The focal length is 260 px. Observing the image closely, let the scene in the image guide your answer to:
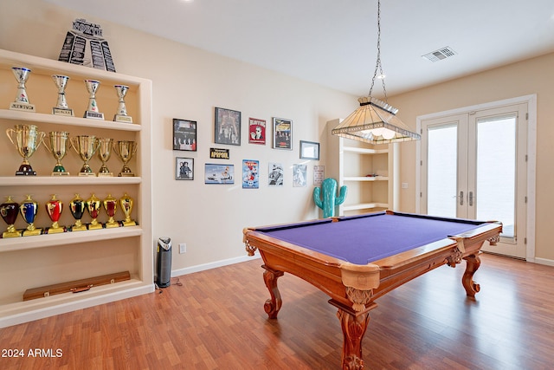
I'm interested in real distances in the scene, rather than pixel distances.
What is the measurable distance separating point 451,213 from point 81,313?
5.50 m

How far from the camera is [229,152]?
3760 millimetres

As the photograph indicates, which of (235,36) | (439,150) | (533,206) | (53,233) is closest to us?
(53,233)

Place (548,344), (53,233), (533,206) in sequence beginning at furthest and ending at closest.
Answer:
(533,206)
(53,233)
(548,344)

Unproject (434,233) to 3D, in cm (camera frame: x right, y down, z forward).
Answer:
(140, 43, 228)

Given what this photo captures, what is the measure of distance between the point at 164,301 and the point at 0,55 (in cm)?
263

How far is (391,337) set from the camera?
2.03 m

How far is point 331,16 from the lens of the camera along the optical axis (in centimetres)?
278

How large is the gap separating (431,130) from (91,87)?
5.38 m

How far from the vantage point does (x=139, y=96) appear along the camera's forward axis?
2834 millimetres

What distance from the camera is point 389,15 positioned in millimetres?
2750

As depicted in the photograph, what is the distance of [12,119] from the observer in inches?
91.0

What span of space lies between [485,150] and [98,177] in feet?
18.2

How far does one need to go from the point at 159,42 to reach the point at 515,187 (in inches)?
217

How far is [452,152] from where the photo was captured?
15.3ft

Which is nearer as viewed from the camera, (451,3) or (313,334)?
(313,334)

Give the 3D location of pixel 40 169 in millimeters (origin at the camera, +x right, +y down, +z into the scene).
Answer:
(-2368, -156, 2574)

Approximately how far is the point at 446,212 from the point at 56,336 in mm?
5583

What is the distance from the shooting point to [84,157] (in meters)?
2.67

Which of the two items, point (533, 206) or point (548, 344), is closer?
point (548, 344)

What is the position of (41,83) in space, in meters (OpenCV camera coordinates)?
(-2.35, -1.01, 2.57)

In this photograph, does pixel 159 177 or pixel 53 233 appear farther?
pixel 159 177

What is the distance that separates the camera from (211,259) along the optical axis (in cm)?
366
